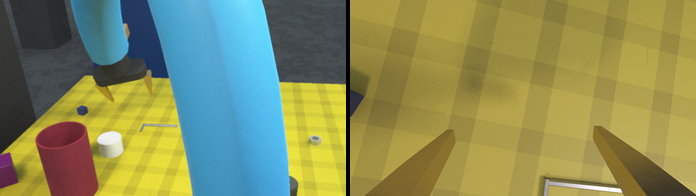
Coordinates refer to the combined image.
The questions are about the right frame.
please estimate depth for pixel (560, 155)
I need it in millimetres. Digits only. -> 181
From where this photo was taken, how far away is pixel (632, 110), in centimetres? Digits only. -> 19.4
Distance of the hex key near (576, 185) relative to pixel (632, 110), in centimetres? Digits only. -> 8.4
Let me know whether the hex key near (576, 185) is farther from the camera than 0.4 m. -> Nope
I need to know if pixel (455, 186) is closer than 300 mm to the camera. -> Yep
